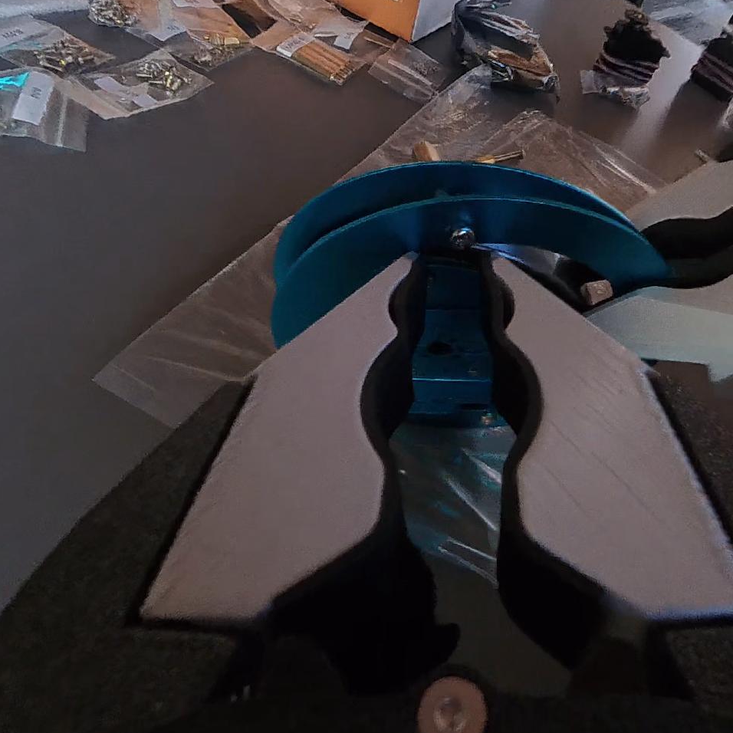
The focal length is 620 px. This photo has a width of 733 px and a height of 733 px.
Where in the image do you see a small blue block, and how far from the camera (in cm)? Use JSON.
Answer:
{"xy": [448, 348], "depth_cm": 17.3}

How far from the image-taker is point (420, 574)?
0.663 feet

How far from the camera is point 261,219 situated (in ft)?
0.930

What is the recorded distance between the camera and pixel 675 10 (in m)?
2.910

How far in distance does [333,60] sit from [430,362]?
0.879ft

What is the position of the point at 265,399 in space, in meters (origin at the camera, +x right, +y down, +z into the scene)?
(-0.014, 0.004, 0.095)

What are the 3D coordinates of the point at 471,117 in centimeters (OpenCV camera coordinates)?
(6.8, -15.9, 37.2)

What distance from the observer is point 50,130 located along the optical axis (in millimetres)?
288

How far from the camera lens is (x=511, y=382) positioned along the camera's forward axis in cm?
10.2

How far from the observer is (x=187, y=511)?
80 mm

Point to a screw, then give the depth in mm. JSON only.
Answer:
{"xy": [461, 237], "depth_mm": 142}

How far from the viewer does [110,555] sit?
76 mm

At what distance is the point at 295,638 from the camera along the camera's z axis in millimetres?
65
